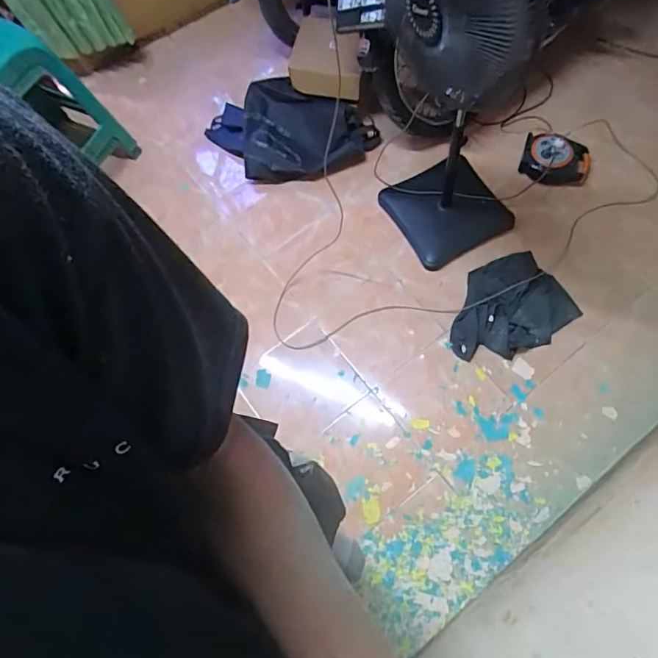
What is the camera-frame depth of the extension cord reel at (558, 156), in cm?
180.0
